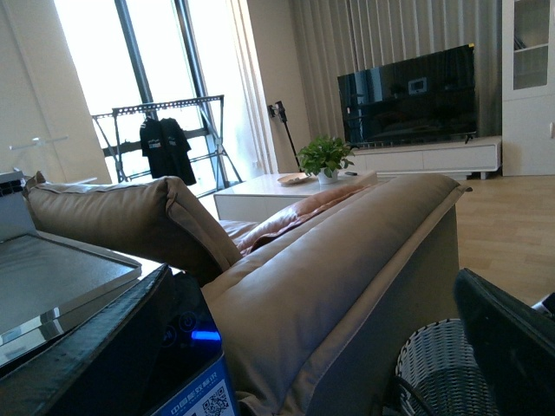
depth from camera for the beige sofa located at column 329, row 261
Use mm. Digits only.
644
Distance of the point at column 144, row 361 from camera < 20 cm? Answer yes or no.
yes
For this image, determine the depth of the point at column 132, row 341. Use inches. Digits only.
3.0
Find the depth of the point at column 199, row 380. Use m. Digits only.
0.334
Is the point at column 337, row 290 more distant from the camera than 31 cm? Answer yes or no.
yes
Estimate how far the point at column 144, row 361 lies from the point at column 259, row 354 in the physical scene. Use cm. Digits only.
40.5
